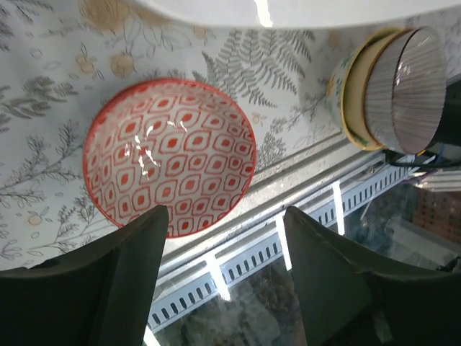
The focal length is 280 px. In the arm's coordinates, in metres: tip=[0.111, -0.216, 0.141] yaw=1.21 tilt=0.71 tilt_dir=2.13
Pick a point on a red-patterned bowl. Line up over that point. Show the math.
Red-patterned bowl: at (170, 143)
Spot straight below the gripper: (168, 162)
Gap right in the picture: about 0.003 m
Gap up in the picture: about 0.016 m
Picture right, in the arm's axes = (cos(yaw), sin(yaw)) = (cos(1.21), sin(1.21)) = (0.353, 0.936)
Picture up, in the arm's axes = (-sin(yaw), cos(yaw)) = (-0.936, 0.353)
Move = gap right * picture right + gap up * picture up = 0.003 * (0.353, 0.936) + 0.016 * (-0.936, 0.353) = (-0.014, 0.008) m
Goal = tip + move = (0.111, -0.216) + (-0.014, 0.008) = (0.097, -0.208) m
Length of the move = sqrt((-0.014)^2 + 0.008^2) = 0.016 m
Lined up before the move (within 0.02 m)? 0.016 < 0.02, so yes
